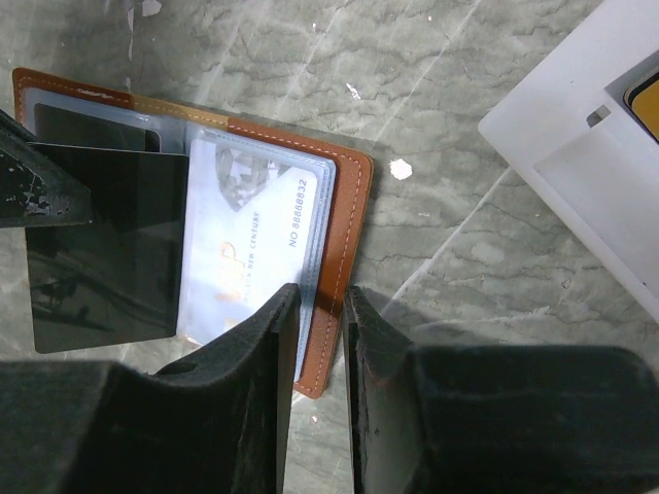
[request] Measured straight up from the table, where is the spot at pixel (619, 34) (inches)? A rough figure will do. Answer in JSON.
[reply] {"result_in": 2}
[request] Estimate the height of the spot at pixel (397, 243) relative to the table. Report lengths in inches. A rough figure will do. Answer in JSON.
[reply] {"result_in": 0}
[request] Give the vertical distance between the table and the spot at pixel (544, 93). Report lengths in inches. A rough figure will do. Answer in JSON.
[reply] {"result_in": 2}
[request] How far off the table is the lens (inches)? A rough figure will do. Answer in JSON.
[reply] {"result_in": 5}
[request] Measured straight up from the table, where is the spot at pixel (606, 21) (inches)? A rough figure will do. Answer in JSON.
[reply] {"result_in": 2}
